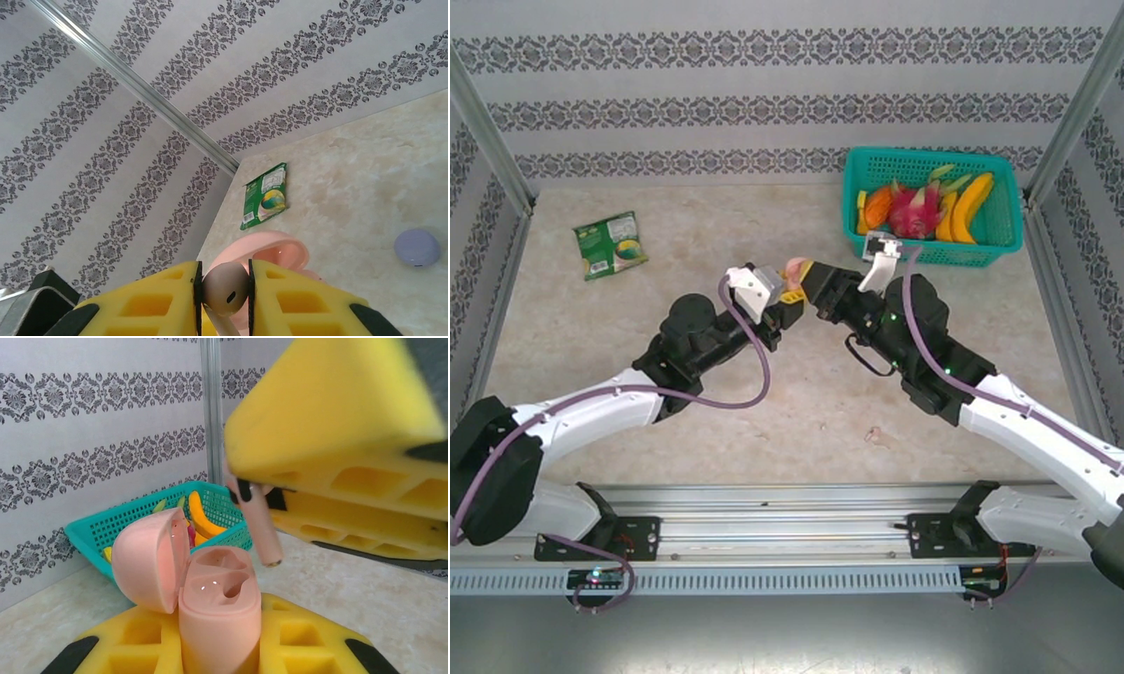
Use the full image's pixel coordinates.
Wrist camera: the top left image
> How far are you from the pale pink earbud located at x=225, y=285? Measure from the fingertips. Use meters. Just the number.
0.008
